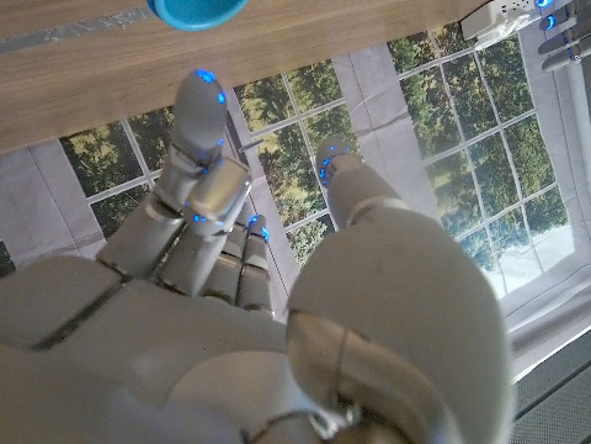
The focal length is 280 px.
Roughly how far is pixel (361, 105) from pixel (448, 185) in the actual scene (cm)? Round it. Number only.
29
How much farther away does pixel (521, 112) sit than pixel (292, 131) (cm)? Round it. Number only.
20
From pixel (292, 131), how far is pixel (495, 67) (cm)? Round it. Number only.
57
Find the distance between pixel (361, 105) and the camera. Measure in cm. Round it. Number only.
65
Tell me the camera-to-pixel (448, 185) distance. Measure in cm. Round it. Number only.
72
